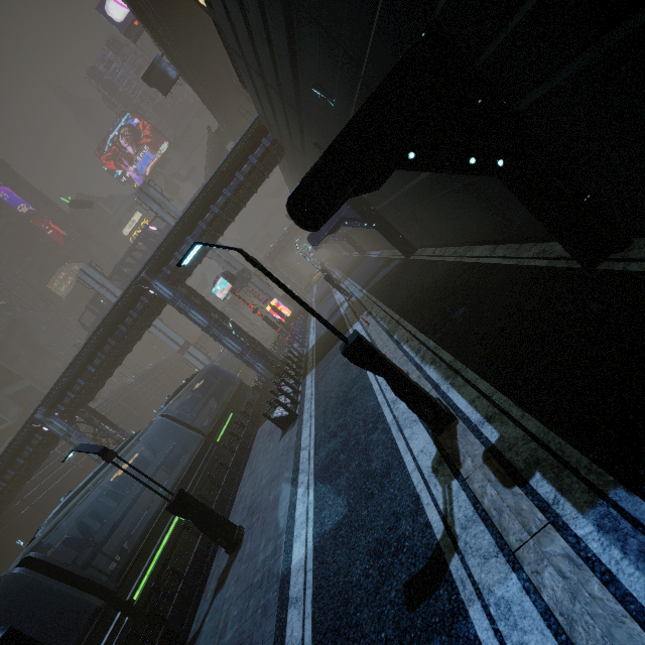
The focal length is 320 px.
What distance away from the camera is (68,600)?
891cm

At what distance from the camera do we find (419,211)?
13.0 m

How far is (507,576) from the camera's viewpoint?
3.69 m

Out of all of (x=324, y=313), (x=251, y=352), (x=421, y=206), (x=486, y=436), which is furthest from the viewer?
(x=324, y=313)

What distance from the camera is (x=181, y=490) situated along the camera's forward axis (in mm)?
9938

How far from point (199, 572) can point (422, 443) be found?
883cm

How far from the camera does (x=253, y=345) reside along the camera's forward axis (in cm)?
2591

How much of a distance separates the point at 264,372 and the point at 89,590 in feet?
49.5

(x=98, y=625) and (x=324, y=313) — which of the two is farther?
(x=324, y=313)

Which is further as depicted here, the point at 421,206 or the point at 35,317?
the point at 35,317

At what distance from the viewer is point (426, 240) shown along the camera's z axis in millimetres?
15672

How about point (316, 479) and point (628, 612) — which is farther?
point (316, 479)

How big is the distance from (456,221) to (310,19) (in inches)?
278

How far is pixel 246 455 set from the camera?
52.9 feet

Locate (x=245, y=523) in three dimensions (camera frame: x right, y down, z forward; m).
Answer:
(-2.57, 6.70, 10.75)

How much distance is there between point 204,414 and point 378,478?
3006 centimetres

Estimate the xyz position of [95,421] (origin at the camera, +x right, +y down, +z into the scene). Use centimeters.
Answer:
(-1916, 837, 2719)

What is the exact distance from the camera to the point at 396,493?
602cm

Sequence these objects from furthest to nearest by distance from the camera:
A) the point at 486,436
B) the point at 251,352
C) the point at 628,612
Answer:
the point at 251,352 → the point at 486,436 → the point at 628,612

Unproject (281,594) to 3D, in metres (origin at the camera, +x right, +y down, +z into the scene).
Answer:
(-0.85, 5.64, 6.70)

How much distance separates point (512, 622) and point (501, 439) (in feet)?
7.35

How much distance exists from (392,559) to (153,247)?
49460mm

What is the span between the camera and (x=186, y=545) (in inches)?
477
